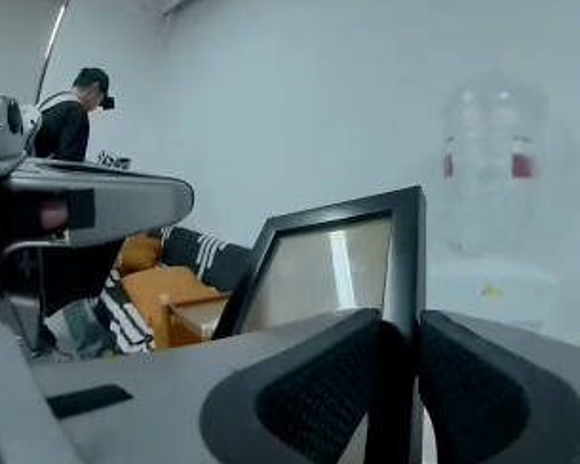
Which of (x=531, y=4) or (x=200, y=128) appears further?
(x=200, y=128)

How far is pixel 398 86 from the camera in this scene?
3.493 ft

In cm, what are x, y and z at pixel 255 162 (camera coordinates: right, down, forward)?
(-21.5, -40.6, 175.2)

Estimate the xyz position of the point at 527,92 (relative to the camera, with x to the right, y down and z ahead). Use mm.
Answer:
(561, -333, 476)

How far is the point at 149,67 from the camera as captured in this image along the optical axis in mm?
2968

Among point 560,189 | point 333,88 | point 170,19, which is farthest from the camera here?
point 170,19

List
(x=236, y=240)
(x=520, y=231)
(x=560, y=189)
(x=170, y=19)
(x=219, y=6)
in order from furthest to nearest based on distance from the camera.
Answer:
(x=170, y=19)
(x=219, y=6)
(x=236, y=240)
(x=560, y=189)
(x=520, y=231)

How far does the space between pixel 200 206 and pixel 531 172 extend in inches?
83.76

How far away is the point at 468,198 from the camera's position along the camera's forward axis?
591 millimetres

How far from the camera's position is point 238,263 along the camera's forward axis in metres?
1.817

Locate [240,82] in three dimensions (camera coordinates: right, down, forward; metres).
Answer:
(-0.390, -0.991, 1.880)

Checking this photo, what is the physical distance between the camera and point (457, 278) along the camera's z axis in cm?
57.0

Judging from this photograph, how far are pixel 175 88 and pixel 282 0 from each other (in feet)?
4.907

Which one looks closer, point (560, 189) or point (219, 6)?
point (560, 189)

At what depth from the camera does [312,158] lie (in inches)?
56.37

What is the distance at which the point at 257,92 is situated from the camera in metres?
1.744

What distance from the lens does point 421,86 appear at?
98.7 centimetres

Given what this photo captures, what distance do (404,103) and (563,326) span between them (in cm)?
108.5

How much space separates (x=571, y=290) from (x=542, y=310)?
0.407 meters

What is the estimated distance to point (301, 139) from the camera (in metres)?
1.481

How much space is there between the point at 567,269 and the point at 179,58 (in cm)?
345.0

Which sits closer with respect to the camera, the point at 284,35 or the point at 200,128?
the point at 284,35

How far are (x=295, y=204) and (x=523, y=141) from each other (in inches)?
45.56
